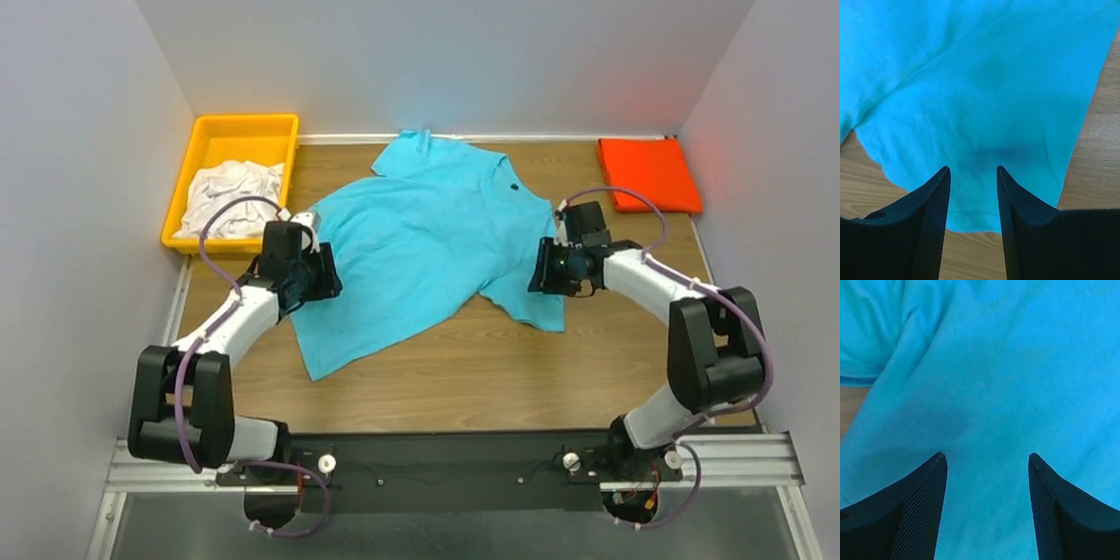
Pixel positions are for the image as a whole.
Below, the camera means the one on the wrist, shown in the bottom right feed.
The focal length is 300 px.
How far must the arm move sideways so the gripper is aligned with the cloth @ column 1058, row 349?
47 mm to the right.
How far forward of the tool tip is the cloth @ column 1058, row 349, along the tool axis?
87 mm more.
